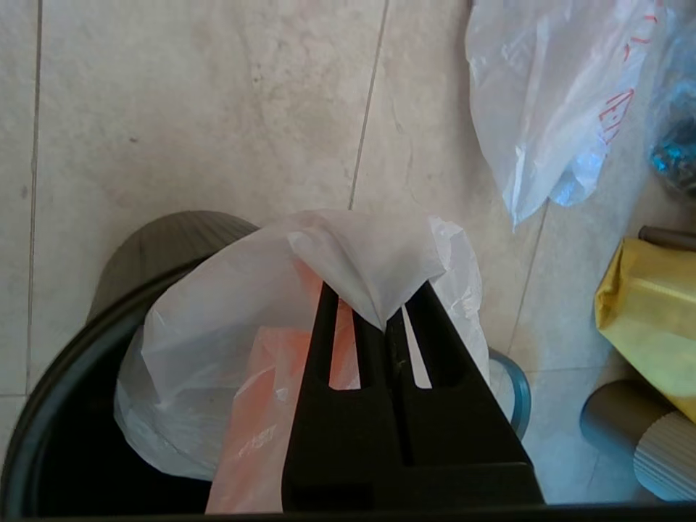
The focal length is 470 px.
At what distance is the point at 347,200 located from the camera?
0.539 metres

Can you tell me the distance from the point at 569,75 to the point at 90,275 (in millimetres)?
492

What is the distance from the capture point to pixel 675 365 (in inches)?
27.54

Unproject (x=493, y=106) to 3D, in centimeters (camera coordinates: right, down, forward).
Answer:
(15.6, -16.7, 52.3)

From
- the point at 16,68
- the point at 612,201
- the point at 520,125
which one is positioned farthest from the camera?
the point at 612,201

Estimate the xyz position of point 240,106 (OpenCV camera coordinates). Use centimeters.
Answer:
(-10.5, -14.9, 45.7)

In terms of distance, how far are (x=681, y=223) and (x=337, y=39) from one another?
0.659 metres

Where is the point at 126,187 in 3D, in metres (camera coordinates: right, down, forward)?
(-0.204, -0.068, 0.429)

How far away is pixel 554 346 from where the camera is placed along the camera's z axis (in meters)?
0.756

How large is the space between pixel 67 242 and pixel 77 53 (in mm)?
162

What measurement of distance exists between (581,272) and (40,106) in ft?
2.359

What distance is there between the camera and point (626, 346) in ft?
2.426

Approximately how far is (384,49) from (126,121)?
0.894 feet

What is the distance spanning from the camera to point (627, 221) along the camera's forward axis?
2.472 feet

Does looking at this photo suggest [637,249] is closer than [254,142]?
No

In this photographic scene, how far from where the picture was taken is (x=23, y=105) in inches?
14.89

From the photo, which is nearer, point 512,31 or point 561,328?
point 512,31

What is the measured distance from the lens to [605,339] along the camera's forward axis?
81.1 centimetres

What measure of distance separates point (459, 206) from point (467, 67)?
0.163 m

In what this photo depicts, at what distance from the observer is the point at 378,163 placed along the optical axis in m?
0.541

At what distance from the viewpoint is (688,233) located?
0.745 meters

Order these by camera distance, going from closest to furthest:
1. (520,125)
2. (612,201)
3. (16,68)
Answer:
1. (16,68)
2. (520,125)
3. (612,201)

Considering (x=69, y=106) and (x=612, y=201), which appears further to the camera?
(x=612, y=201)
